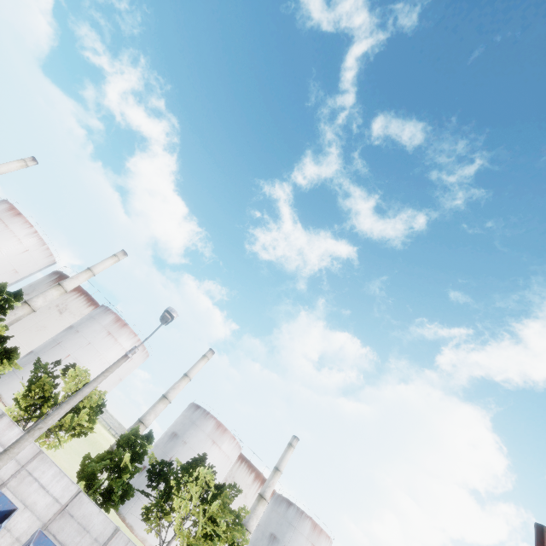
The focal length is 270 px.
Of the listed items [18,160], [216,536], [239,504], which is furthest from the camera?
[239,504]

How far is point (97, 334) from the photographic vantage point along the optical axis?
144 feet

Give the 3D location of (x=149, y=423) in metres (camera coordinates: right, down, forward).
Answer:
(-19.87, 24.27, 44.00)

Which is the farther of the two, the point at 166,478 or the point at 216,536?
the point at 166,478

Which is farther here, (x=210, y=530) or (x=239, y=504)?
(x=239, y=504)

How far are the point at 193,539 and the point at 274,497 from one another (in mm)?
43900

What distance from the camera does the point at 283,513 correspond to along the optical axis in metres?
49.9

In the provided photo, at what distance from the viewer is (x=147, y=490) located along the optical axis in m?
40.1

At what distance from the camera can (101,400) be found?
19.8m

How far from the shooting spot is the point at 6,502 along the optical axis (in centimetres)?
1223

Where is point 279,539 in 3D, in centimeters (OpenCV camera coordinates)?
(110, 4584, 4694)

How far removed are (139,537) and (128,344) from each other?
2623cm

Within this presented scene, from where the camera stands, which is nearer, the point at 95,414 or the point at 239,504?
the point at 95,414

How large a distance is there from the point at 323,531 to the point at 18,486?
53.8 meters

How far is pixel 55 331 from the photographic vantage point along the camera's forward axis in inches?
2810

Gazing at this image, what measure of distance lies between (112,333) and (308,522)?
156ft

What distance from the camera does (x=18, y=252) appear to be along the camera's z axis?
146 ft

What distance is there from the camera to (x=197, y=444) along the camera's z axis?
147ft

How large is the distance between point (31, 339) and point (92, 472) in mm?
69210

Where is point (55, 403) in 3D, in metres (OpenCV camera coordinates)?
(-15.97, 9.59, 20.00)

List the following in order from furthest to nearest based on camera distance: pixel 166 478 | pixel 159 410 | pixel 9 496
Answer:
pixel 159 410 > pixel 166 478 > pixel 9 496

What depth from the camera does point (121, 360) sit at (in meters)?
10.4

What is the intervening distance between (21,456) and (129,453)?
844 cm
